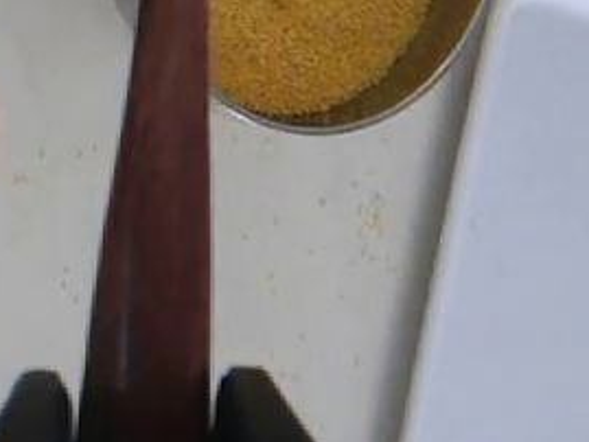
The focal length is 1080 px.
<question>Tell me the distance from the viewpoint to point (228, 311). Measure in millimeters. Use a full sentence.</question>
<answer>Point (228, 311) lies at roughly 409 mm from the camera.</answer>
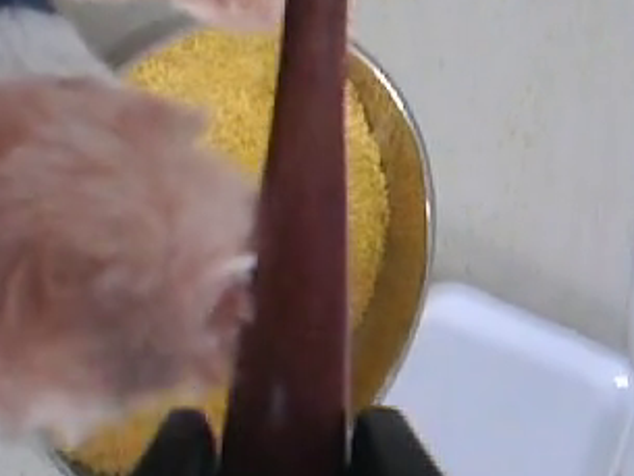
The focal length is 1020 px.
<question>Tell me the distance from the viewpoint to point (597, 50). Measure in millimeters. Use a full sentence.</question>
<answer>Point (597, 50) lies at roughly 473 mm from the camera.</answer>
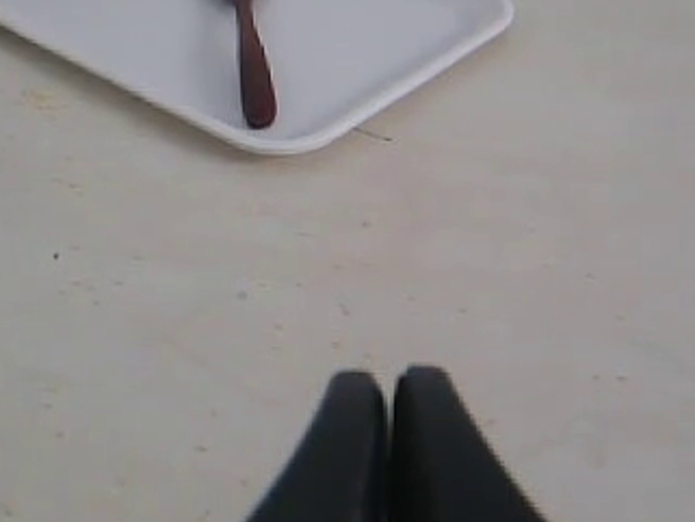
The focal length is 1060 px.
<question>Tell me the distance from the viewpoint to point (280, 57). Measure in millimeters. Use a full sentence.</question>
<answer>Point (280, 57) lies at roughly 533 mm from the camera.</answer>
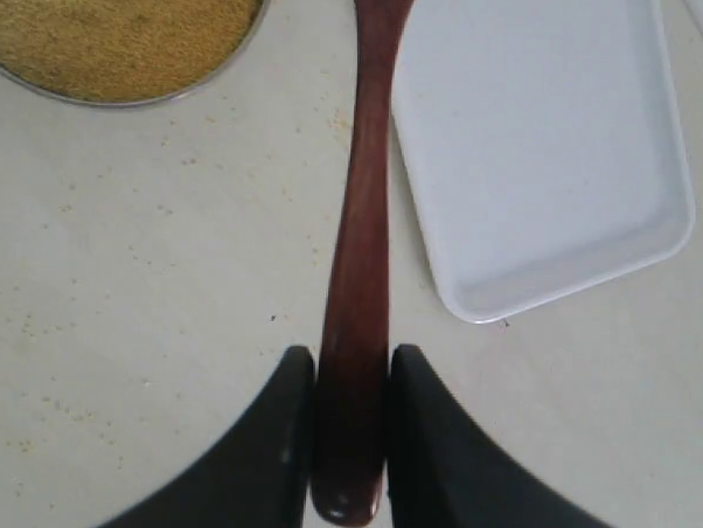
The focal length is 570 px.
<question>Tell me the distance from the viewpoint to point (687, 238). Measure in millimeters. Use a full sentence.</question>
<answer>Point (687, 238) lies at roughly 396 mm from the camera.</answer>
